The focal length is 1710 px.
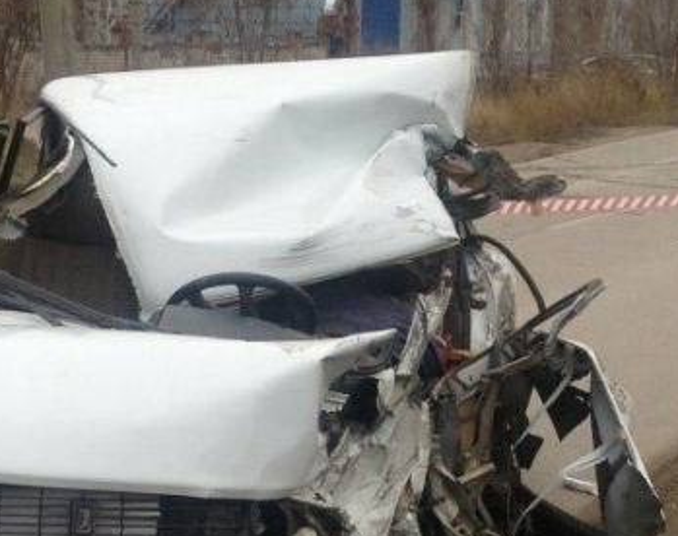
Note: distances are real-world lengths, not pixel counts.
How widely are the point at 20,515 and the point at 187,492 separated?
1.27 ft

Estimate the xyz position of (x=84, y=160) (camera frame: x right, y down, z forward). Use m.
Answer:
(-0.76, -0.32, 5.13)

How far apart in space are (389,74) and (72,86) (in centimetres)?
102

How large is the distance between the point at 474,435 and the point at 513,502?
58 cm

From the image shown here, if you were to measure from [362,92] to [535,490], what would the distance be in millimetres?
2003

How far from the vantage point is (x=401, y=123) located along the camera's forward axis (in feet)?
18.2

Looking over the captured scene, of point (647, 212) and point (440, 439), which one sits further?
point (647, 212)

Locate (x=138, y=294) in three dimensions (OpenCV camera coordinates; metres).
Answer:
(-0.55, 0.07, 4.71)

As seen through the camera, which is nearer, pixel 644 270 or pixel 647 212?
pixel 644 270

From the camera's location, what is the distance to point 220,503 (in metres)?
3.64

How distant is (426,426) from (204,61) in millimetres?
18670

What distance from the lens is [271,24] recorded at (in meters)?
24.5

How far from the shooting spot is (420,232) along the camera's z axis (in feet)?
16.2

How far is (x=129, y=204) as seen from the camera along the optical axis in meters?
4.81

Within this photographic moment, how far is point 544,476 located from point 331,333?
2640 mm

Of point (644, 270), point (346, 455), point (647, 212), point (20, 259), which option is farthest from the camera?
point (647, 212)

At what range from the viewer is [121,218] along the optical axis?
481 cm

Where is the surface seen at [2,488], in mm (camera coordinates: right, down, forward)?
(-728, 477, 3666)

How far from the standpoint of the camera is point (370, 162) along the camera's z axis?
17.4 ft

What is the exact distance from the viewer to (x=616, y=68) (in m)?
36.1

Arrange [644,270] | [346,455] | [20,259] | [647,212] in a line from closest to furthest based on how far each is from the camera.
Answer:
[346,455] → [20,259] → [644,270] → [647,212]

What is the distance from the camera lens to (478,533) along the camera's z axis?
4969 mm
